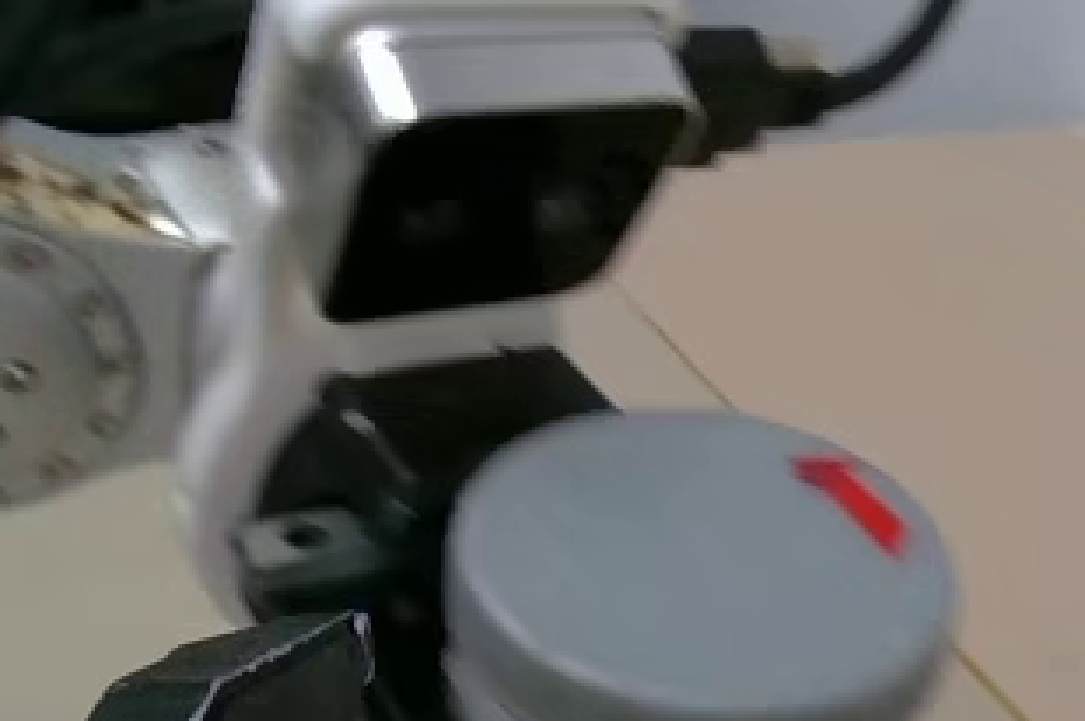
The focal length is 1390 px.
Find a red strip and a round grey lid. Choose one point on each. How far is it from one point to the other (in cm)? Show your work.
Red strip: at (831, 474), depth ~ 14.9 cm
Round grey lid: at (677, 586), depth ~ 13.0 cm
Gap across the image ~ 2.0 cm
Depth gap = 14.9 - 13.0 = 1.9 cm
Distance = sqrt(gap across the image**2 + depth gap**2) = sqrt(2.0**2 + 1.9**2) = 2.8 cm
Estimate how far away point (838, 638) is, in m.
0.126
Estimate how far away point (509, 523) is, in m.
0.138
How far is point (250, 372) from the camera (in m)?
0.182
